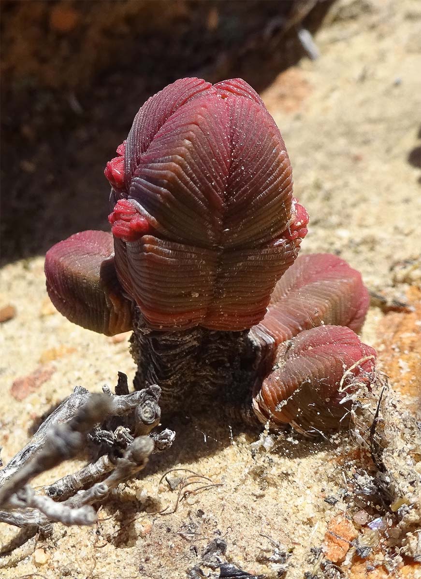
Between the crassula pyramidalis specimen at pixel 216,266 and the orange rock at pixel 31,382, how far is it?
6 cm.

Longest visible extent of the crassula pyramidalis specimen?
5 cm.

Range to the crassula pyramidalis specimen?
11 cm.

